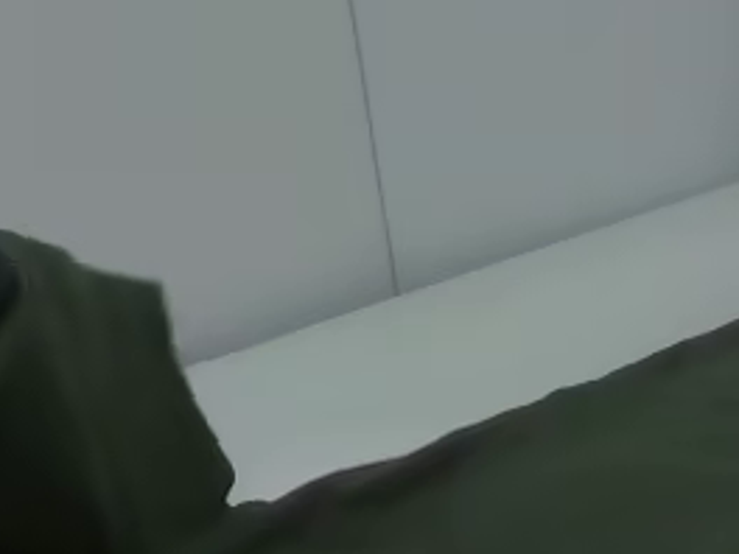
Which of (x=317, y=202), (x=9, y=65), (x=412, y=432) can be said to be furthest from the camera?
(x=317, y=202)

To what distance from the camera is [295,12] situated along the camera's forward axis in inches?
42.73

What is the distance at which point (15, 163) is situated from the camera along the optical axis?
96.4cm

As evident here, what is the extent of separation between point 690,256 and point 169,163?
1.100 feet

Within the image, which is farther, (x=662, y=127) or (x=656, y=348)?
(x=662, y=127)

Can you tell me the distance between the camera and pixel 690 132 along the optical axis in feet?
4.28

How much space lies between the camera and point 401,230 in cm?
114.5

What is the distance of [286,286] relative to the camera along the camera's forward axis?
1.09 meters

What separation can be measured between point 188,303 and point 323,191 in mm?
126

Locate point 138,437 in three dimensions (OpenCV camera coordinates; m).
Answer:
(-0.087, 0.061, 0.637)

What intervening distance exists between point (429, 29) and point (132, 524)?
0.60 metres

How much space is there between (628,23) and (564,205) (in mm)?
146

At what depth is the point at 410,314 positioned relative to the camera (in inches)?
41.19

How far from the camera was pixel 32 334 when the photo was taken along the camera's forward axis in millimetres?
590

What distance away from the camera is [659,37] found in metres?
1.28

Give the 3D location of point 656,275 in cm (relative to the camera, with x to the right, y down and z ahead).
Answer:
(17.5, -0.1, 104.5)

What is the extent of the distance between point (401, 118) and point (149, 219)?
0.21 metres

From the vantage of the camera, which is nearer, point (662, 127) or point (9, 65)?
point (9, 65)

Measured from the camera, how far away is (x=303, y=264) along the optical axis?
3.593ft

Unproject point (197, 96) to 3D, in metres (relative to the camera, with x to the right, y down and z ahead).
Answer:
(-0.106, -0.111, 1.041)

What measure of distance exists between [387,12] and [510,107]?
0.408 ft

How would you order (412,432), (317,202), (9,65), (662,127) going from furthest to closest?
(662,127) > (317,202) > (9,65) > (412,432)
